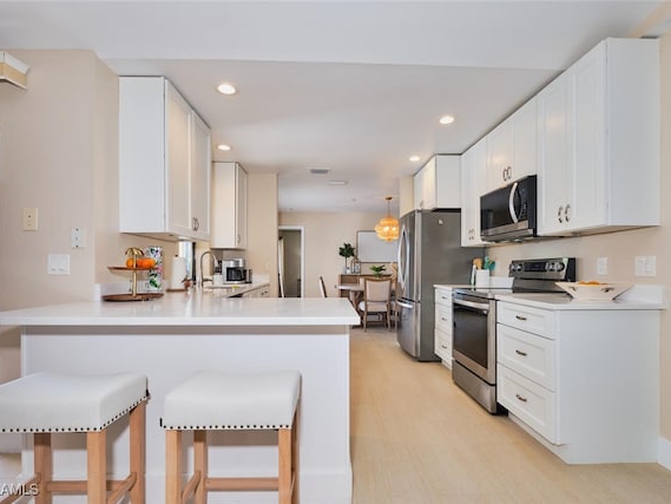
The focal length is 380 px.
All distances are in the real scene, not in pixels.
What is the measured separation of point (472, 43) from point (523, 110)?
93 centimetres

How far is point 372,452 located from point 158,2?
2532 millimetres

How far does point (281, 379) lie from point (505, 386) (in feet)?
5.74

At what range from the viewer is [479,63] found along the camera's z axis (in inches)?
87.3

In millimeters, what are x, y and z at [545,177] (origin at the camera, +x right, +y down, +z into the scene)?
(1382, -489, 2500)

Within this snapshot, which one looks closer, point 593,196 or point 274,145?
point 593,196

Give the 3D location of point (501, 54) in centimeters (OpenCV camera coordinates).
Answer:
(94, -112, 215)

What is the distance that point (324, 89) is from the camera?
2557mm

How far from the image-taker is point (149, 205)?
2.34m

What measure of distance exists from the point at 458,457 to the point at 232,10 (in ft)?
8.44

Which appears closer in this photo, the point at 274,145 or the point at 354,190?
the point at 274,145

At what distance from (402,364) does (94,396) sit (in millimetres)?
3270

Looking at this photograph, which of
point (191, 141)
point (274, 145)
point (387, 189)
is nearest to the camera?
point (191, 141)

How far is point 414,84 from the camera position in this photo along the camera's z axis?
2.48 metres

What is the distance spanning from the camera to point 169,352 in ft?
5.43

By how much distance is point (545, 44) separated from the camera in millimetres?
2074

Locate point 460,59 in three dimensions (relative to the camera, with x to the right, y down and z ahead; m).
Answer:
(0.72, -1.11, 2.19)

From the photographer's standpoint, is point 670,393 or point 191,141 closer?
point 670,393

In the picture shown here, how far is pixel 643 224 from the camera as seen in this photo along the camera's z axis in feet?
6.43

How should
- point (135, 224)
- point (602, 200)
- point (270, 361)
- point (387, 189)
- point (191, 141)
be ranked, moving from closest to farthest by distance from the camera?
point (270, 361) < point (602, 200) < point (135, 224) < point (191, 141) < point (387, 189)

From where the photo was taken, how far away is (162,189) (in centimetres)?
236

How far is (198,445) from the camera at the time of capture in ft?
4.98

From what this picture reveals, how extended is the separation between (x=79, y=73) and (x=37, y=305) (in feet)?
4.22
